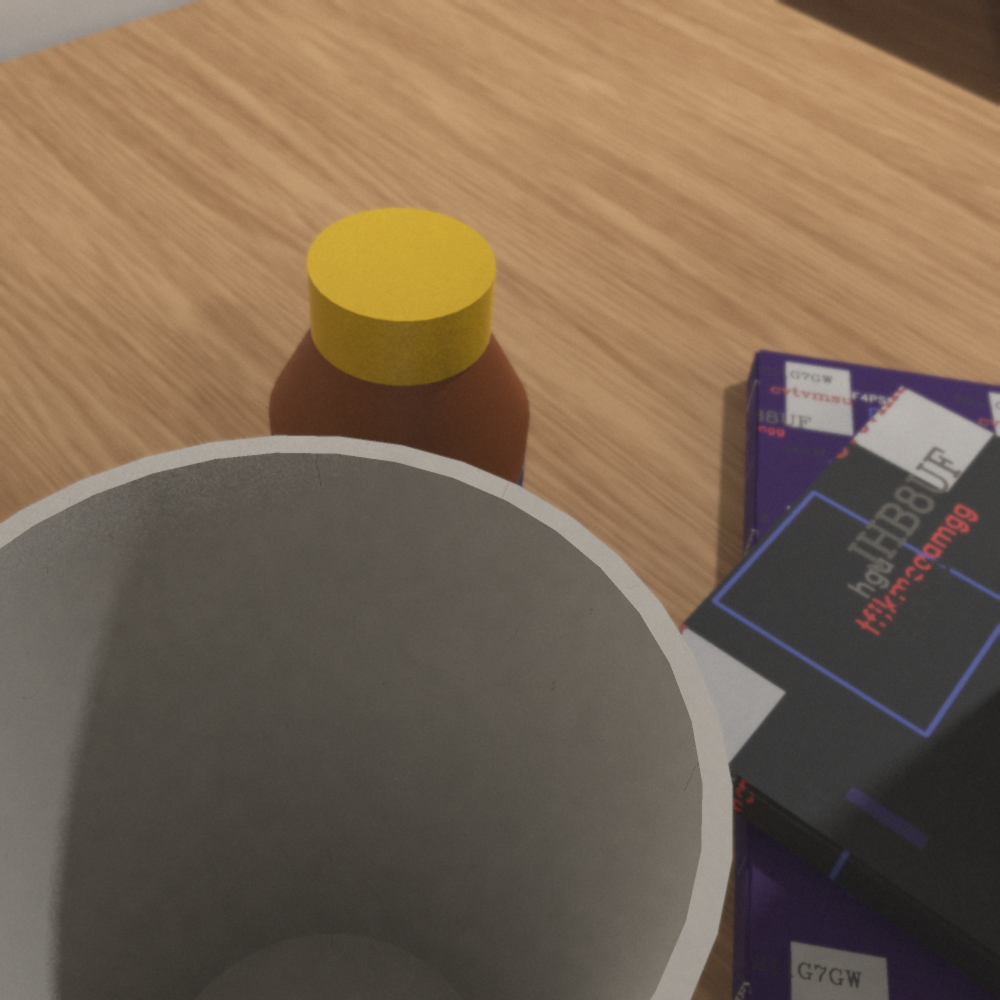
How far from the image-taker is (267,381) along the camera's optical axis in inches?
12.74

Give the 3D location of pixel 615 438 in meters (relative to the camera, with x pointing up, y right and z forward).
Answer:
(0.016, 0.030, 0.318)

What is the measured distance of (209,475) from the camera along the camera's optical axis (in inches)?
5.87

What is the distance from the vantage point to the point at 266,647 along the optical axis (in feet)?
0.56

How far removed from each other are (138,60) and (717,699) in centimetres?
32.3

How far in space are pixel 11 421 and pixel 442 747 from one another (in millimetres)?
180

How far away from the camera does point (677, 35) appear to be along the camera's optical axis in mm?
474

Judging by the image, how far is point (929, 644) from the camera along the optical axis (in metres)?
0.25

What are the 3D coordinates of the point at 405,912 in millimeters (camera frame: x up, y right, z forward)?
(-71, -16, 211)

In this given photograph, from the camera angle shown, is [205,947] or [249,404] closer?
[205,947]

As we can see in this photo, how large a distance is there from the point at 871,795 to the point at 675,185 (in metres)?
0.23

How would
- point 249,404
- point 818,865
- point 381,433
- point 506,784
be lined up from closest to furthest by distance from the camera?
1. point 506,784
2. point 381,433
3. point 818,865
4. point 249,404

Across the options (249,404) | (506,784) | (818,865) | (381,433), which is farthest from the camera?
(249,404)

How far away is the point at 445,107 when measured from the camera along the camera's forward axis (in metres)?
0.42

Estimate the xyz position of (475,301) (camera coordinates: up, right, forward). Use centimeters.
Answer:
(3.1, -0.4, 19.0)

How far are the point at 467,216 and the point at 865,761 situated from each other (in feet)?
0.71

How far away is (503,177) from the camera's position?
39.8 centimetres

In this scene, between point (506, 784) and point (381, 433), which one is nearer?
point (506, 784)

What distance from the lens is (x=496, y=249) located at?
37.0 cm

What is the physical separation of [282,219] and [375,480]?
24.2 centimetres

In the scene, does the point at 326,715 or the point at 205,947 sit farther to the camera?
the point at 205,947

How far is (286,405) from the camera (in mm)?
208

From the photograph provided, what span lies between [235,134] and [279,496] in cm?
28.4
